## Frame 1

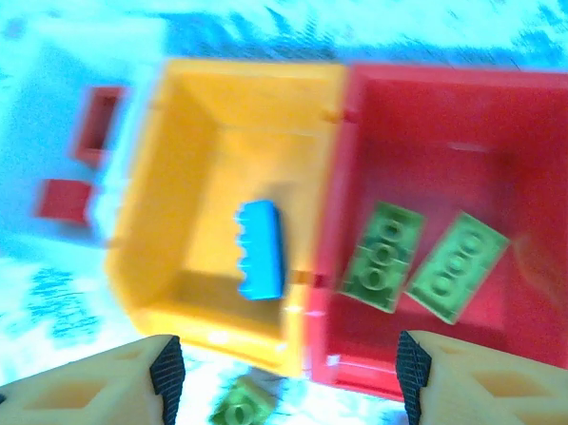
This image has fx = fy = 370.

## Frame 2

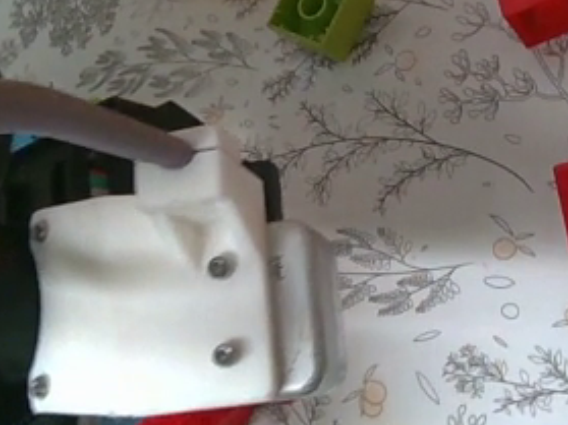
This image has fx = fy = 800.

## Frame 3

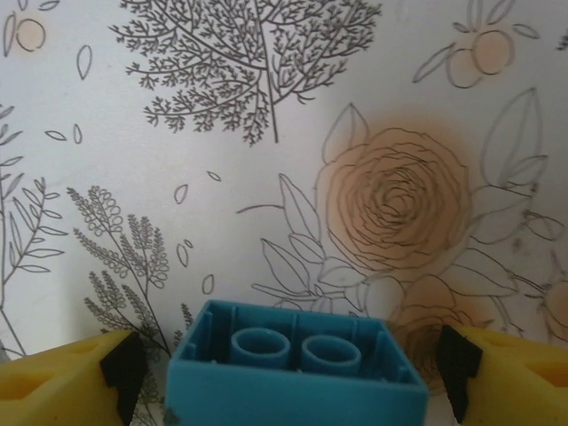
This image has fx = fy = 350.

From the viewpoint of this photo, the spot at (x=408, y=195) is 90 millimeters away.
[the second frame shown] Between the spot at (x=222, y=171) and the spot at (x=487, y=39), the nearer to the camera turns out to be the spot at (x=222, y=171).
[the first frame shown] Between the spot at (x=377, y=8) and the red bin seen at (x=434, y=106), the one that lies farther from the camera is the spot at (x=377, y=8).
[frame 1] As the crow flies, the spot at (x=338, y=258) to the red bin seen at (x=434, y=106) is 108 millimeters.
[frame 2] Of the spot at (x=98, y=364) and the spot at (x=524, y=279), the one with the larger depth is the spot at (x=524, y=279).
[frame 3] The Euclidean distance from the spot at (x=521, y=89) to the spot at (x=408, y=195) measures 39 millimeters.
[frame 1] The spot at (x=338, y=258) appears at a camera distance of 193 millimeters.
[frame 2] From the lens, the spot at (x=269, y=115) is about 354 millimeters away.
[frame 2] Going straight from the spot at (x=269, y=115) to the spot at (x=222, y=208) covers 178 millimeters.
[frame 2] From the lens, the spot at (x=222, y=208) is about 181 millimeters away.
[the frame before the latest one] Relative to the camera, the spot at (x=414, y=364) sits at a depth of 297 millimeters.
